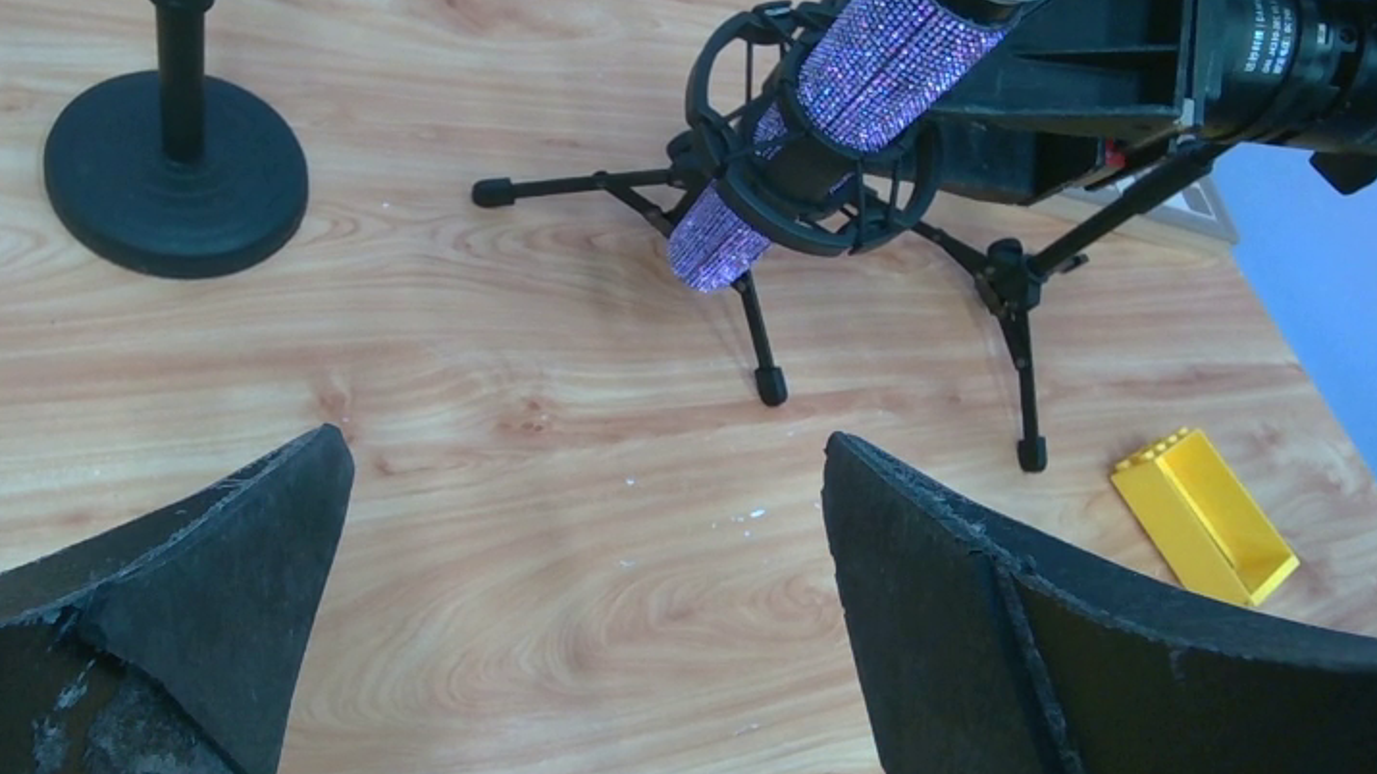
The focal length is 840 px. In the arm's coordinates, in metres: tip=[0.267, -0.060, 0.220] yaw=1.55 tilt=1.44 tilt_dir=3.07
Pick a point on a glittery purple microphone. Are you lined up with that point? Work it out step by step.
Glittery purple microphone: at (875, 66)
Going straight down, the gripper lands at: (391, 667)
Error right in the picture ≈ 0.092 m
Error up in the picture ≈ 0.140 m
Picture right, in the arm's axes = (cos(yaw), sin(yaw)) = (cos(1.55), sin(1.55)) = (0.021, 1.000)
Picture up, in the arm's axes = (-sin(yaw), cos(yaw)) = (-1.000, 0.021)
Move = error right × picture right + error up × picture up = 0.092 × (0.021, 1.000) + 0.140 × (-1.000, 0.021) = (-0.138, 0.095) m
Target = tip + move = (0.267, -0.060) + (-0.138, 0.095) = (0.129, 0.035) m
Length of the move = √((-0.138)² + 0.095²) = 0.168 m
Lined up (within 0.02 m)? 0.168 ≥ 0.02, so no
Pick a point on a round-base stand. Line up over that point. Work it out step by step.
Round-base stand: at (172, 172)
Going straight down, the gripper lands at: (391, 667)
Error right in the picture ≈ -0.125 m
Error up in the picture ≈ 0.194 m
Picture right, in the arm's axes = (cos(yaw), sin(yaw)) = (cos(1.55), sin(1.55)) = (0.021, 1.000)
Picture up, in the arm's axes = (-sin(yaw), cos(yaw)) = (-1.000, 0.021)
Move = error right × picture right + error up × picture up = -0.125 × (0.021, 1.000) + 0.194 × (-1.000, 0.021) = (-0.197, -0.121) m
Target = tip + move = (0.267, -0.060) + (-0.197, -0.121) = (0.070, -0.181) m
Length of the move = √((-0.197)² + (-0.121)²) = 0.231 m
Lined up before moving (within 0.02 m)? 0.231 ≥ 0.02, so no
